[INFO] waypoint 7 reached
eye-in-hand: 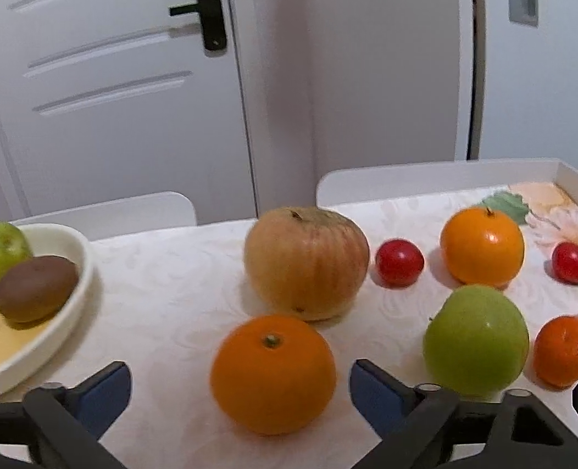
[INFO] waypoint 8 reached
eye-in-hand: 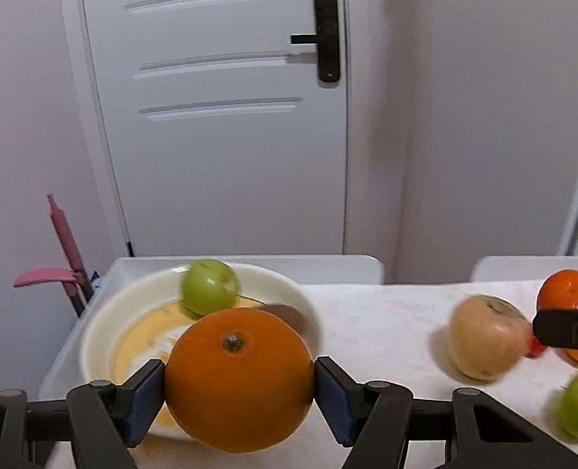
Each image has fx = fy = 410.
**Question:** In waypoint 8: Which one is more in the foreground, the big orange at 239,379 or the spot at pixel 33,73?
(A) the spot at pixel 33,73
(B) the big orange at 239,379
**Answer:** (B)

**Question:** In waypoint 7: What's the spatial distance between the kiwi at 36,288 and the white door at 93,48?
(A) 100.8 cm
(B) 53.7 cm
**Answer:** (A)

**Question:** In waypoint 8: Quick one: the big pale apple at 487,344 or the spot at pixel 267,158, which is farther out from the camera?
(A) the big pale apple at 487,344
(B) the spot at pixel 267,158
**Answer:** (B)

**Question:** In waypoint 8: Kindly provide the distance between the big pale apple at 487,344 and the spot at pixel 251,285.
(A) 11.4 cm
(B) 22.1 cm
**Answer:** (B)

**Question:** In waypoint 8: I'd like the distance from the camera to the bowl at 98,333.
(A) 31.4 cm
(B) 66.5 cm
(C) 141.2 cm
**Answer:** (A)

